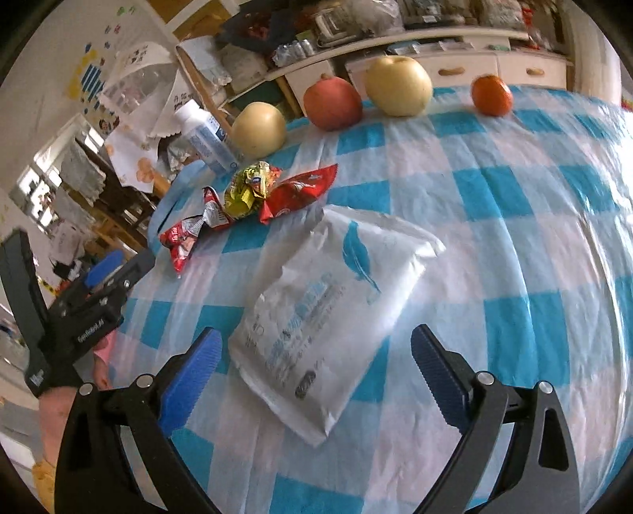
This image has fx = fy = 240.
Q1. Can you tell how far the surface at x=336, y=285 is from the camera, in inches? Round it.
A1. around 5 inches

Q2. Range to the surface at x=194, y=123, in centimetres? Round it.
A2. around 27 centimetres

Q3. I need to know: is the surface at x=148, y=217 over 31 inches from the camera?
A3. yes

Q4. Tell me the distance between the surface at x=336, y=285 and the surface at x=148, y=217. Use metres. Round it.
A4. around 1.58 metres

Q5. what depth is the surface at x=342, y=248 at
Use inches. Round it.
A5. around 6 inches

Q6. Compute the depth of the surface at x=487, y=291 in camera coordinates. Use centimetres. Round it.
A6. around 11 centimetres

